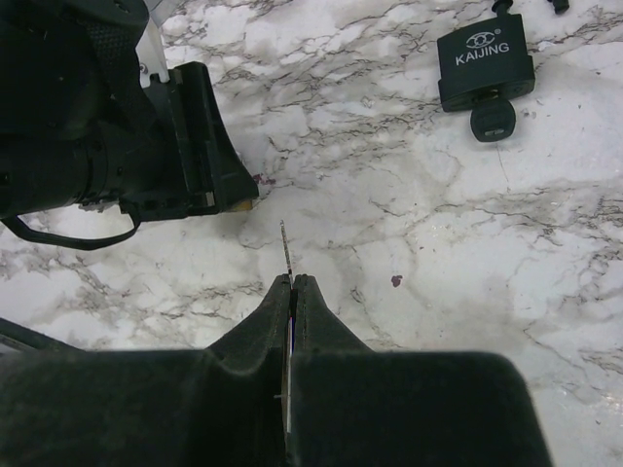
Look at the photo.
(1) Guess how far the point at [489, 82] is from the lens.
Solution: 23.9 cm from the camera.
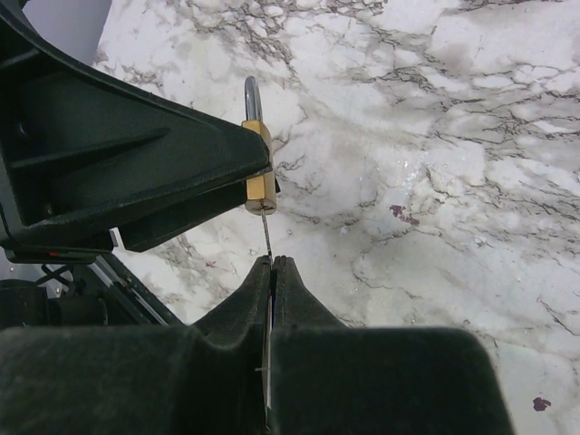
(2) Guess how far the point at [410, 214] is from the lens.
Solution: 26.7 cm from the camera.
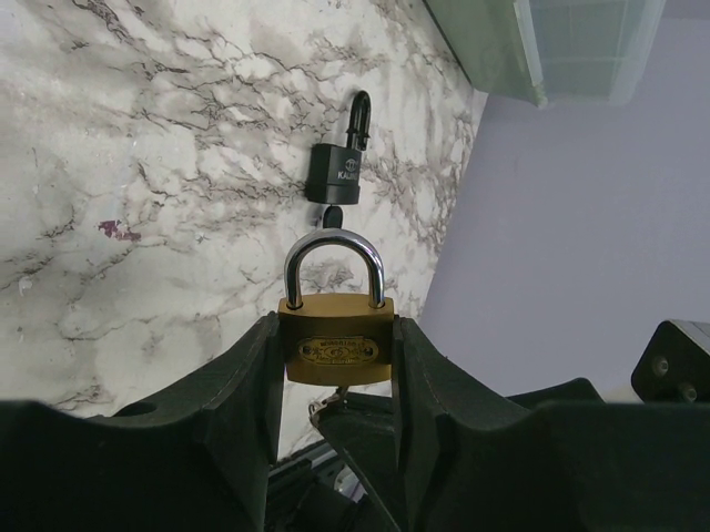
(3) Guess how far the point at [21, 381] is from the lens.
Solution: 21.1 cm from the camera.
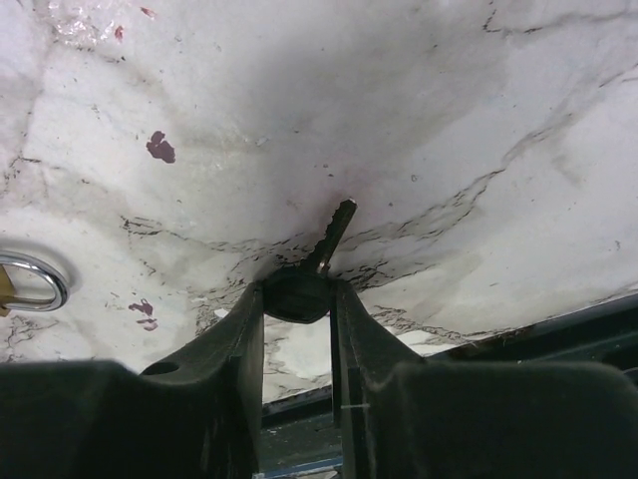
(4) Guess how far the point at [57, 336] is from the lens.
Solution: 17.8 cm from the camera.
